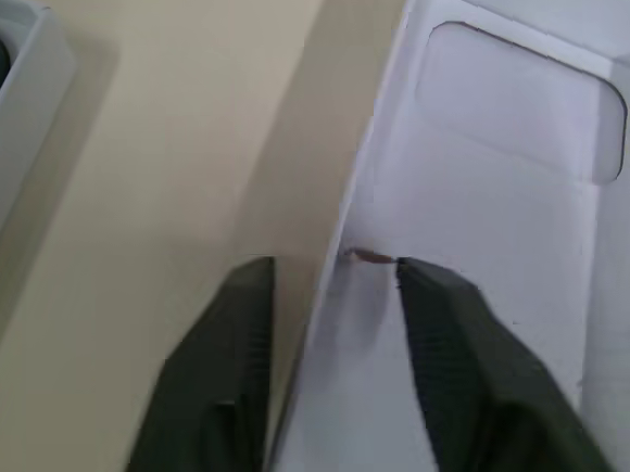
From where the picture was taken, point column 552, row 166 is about 13.3 centimetres away.
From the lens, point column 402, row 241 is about 11.3 centimetres away.
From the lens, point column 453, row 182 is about 12.3 centimetres away.
